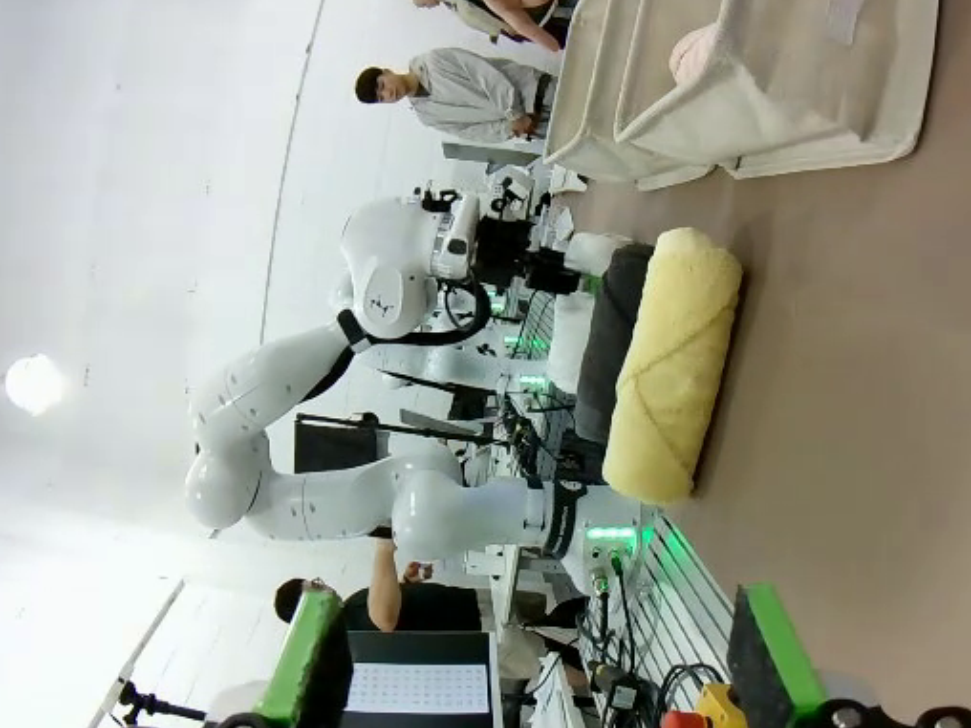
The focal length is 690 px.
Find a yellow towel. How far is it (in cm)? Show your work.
Pixel: (675, 360)
Edges: (639, 502), (705, 235)
Size in the image = sqrt((705 - 639)^2 + (502 - 235)^2) = 275 px
Actual size: about 22.9 cm
Distance from the camera = focal length * actual size / size in the image = 690 * 22.9 / 275 = 57.5 cm
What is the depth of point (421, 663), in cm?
142.9
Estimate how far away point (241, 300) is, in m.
4.14
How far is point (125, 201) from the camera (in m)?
3.74
